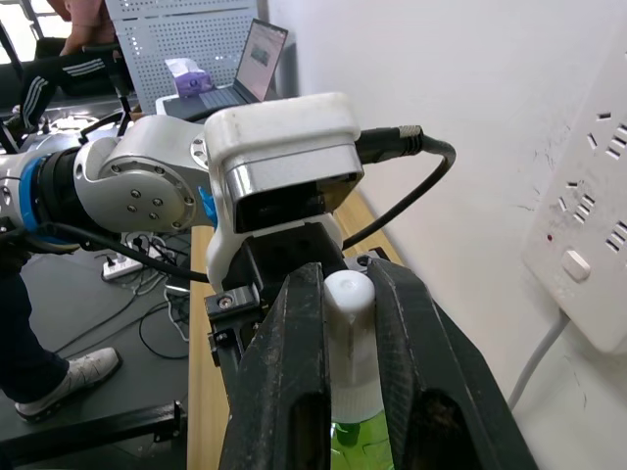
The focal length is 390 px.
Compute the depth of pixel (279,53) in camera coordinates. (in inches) 36.1 inches
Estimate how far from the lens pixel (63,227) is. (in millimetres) 223 millimetres
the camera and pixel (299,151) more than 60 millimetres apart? yep
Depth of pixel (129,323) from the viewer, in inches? 45.9 inches
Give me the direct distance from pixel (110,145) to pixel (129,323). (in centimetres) 109.4 centimetres
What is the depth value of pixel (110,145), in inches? 8.8 inches
